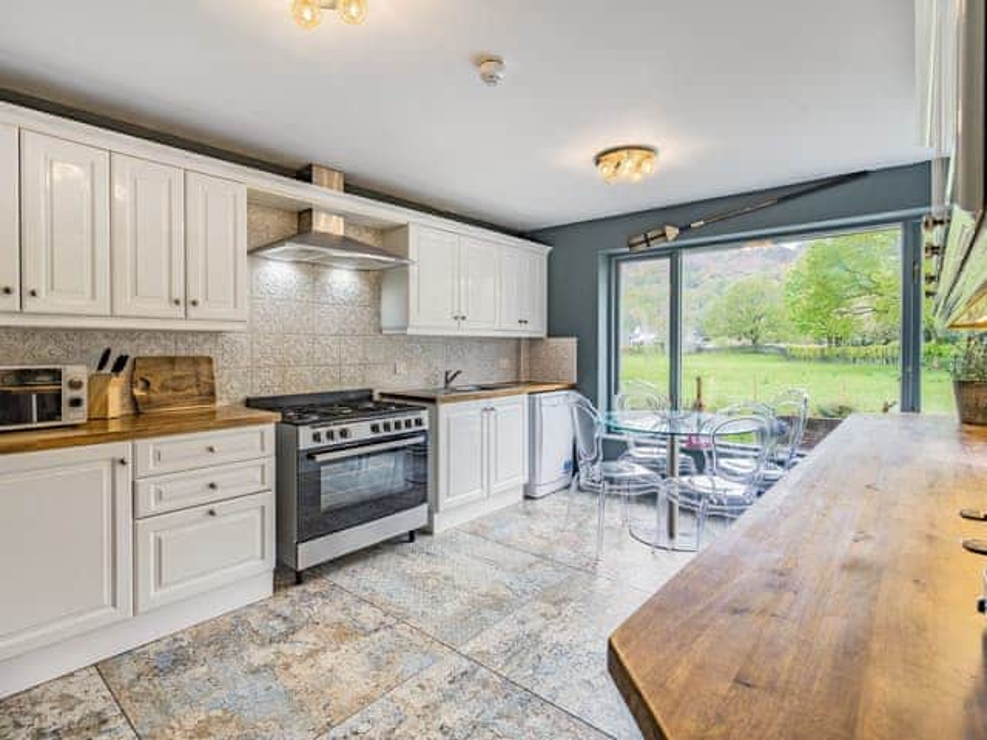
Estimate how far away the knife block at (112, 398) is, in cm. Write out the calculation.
Opposite edges: (110, 373), (110, 419)
Actual size ≈ 21.8 cm
Size in the image = 419 − 373 = 46 px
Focal length ≈ 540 px
Depth = focal length × actual size / size in the image = 540 × 21.8 / 46 = 255.9 cm
